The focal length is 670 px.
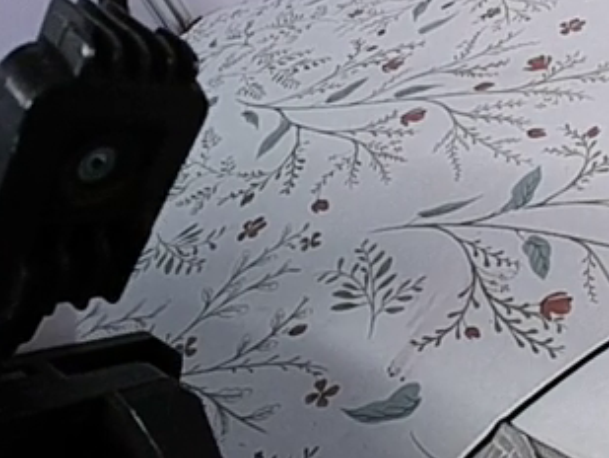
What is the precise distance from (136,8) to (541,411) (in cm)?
75.5

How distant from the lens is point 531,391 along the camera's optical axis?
0.196m

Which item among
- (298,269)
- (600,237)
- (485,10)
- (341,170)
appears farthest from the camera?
(485,10)

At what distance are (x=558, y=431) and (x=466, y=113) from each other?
8.84 inches

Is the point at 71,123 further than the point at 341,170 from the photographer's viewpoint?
No

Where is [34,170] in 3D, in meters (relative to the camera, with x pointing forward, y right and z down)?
(0.098, -0.041, -0.009)

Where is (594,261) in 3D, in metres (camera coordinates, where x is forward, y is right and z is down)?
(0.222, 0.102, 0.010)

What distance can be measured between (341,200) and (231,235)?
0.064 metres

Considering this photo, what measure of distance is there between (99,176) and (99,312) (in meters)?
0.265

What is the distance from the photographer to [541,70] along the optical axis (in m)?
0.331

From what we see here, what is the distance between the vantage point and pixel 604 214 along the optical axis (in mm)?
236

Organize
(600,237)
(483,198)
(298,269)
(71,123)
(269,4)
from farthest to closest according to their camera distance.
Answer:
(269,4), (298,269), (483,198), (600,237), (71,123)

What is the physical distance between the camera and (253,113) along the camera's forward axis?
0.465 m

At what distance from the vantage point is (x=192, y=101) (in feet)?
0.362

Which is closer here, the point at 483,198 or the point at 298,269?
the point at 483,198

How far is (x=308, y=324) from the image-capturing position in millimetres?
270

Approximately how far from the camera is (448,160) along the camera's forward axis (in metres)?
0.309

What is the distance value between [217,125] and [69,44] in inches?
15.31

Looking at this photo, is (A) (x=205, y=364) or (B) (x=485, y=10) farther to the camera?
(B) (x=485, y=10)

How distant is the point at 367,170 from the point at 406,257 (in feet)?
0.257

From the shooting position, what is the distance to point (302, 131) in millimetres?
404

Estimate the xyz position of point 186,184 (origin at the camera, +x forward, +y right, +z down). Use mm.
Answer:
(428, -76, -29)

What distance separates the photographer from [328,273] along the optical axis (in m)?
0.289
